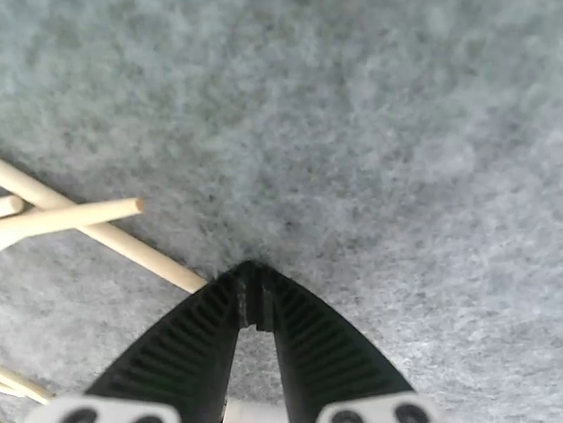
Q1. Which one's further back, pixel (x=405, y=362) or pixel (x=275, y=132)?
A1. pixel (x=405, y=362)

Q2. which of pixel (x=228, y=64) and pixel (x=29, y=172) does the camera see from farther away
A2. pixel (x=29, y=172)

Q3. How far is pixel (x=260, y=288) from me, looking through this camera? (in mm) Just the number.
A3. 110

Q4. How far away does pixel (x=464, y=317) sit from the point where this was shot? (in mm) Just the number.
A4. 117

Q5. In this picture, how far from the camera is pixel (x=319, y=323)? (in mm) Just the number.
A5. 97

Q6. how far between pixel (x=275, y=132) and pixel (x=464, y=317)
(in mm) Just the number.
A6. 78

